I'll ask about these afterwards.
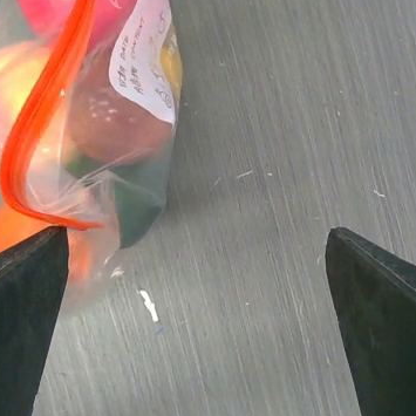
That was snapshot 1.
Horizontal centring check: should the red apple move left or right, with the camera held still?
Right.
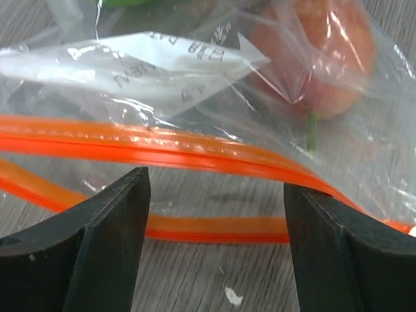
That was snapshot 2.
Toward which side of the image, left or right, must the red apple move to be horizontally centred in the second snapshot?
Left.
